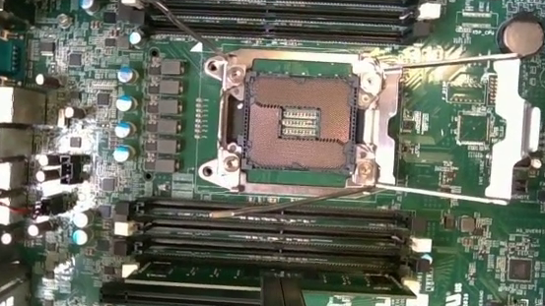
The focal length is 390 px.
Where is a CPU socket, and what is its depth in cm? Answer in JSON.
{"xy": [306, 122], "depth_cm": 20.6}
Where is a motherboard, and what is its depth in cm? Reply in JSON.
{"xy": [489, 230], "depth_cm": 20.4}
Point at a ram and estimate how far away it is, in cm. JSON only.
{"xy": [341, 280], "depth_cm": 19.1}
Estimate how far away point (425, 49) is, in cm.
20.4
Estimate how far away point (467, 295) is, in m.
0.204
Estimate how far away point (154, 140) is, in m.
0.209
